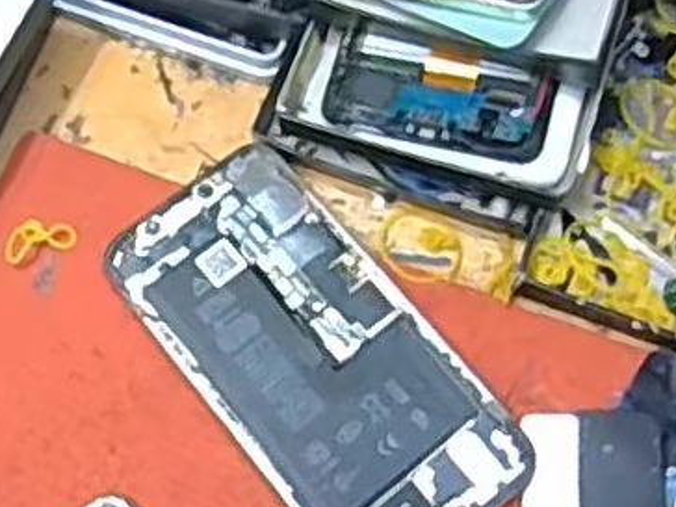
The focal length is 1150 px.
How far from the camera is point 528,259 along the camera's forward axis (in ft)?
1.220

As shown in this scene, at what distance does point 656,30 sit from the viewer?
400mm

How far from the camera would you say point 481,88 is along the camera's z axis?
1.199 feet

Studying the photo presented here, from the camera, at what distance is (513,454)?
0.349 m

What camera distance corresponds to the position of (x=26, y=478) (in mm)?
347

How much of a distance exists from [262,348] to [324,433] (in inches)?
1.28

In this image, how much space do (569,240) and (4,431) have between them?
0.187 meters

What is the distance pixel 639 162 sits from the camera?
0.383 metres

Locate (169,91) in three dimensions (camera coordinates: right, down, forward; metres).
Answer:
(-0.059, -0.057, 0.399)

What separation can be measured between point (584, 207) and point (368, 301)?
8.0cm

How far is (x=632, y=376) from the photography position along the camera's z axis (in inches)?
14.26

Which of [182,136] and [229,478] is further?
[182,136]

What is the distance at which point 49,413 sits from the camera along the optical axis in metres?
0.354

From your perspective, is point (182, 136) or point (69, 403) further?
point (182, 136)

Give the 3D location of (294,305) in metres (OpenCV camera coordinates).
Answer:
(-0.014, 0.016, 0.363)

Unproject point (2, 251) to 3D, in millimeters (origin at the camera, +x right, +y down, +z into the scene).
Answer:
(-108, -1, 369)

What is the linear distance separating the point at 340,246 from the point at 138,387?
0.253 feet

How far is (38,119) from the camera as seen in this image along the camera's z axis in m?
0.393

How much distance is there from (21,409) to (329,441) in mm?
95

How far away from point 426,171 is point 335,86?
0.144ft
